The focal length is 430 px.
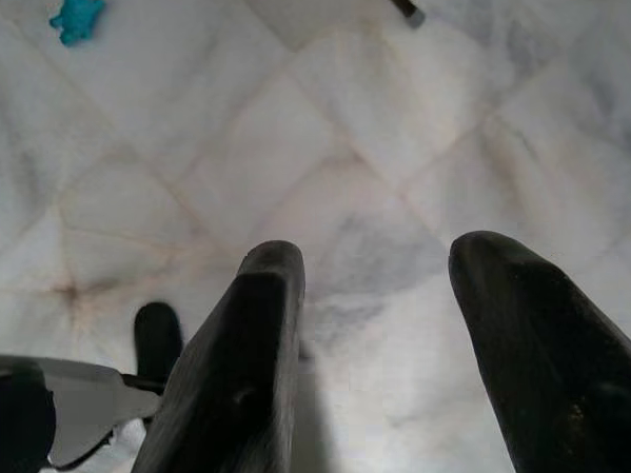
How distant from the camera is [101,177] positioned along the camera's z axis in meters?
0.68

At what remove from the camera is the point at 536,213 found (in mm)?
699

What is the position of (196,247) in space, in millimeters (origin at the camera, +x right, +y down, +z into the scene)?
(-184, 17, 673)

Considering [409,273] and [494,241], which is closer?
[494,241]

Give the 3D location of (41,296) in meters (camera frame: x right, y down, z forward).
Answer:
(-0.421, 0.093, 0.664)

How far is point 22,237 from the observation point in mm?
669

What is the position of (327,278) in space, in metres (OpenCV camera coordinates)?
(0.020, 0.067, 0.681)

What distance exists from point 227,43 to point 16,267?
1.577 ft

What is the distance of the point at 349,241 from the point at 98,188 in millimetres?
403

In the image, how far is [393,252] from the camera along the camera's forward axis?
0.69 meters

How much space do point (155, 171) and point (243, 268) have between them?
0.65 meters

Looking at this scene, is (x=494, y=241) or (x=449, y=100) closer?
(x=494, y=241)

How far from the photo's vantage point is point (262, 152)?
684 mm

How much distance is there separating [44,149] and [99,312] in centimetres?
27.1

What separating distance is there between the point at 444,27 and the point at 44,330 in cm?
79.6

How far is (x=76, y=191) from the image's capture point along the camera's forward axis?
67.3 centimetres

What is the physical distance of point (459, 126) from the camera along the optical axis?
0.70m

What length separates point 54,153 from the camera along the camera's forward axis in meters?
0.68

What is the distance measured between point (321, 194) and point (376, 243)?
0.12 metres

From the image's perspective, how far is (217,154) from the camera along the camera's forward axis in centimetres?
68.1
